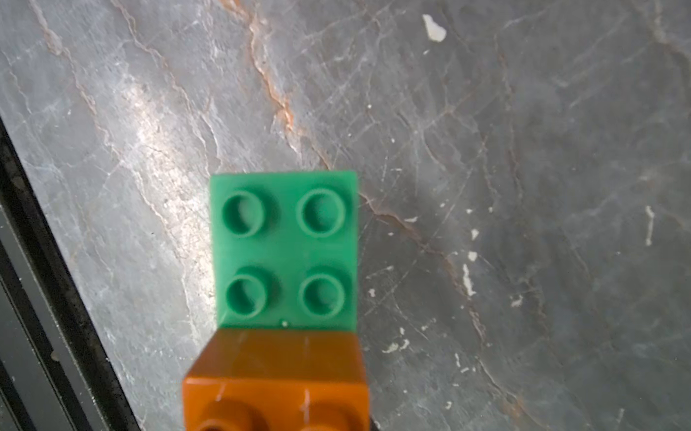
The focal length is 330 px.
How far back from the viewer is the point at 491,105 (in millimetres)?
150

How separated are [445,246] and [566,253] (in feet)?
0.163

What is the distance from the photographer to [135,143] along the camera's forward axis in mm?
135

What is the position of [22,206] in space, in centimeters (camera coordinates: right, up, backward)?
(-15.7, 0.5, -13.6)

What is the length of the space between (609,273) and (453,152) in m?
0.083

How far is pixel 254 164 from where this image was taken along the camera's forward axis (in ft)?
0.464

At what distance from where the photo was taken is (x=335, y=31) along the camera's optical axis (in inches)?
5.52

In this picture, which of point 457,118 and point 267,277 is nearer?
point 267,277

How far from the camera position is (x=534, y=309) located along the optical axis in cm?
16.0

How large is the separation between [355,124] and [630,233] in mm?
122

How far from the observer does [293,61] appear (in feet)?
0.457

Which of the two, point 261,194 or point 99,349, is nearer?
point 261,194

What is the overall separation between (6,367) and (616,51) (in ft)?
0.992

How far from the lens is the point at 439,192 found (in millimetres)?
151

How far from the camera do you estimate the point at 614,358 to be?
0.545 feet

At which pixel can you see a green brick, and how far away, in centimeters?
(285,250), 7.1 centimeters

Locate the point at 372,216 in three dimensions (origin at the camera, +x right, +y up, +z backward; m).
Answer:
(0.010, -0.001, -0.149)
